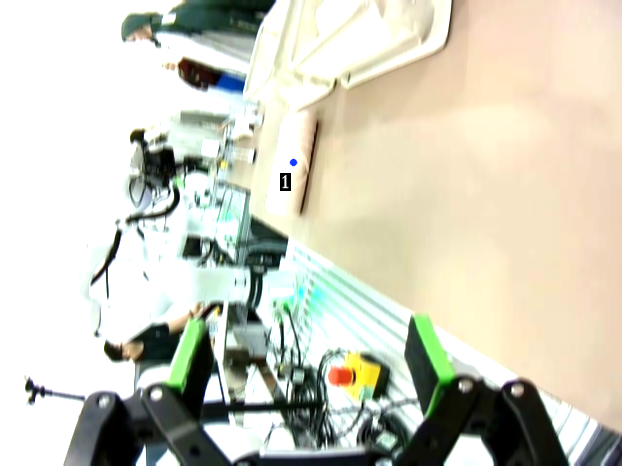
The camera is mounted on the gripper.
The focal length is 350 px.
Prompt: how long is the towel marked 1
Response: about 213 millimeters

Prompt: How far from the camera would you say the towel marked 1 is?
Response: about 690 millimeters

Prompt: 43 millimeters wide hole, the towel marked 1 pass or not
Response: nope

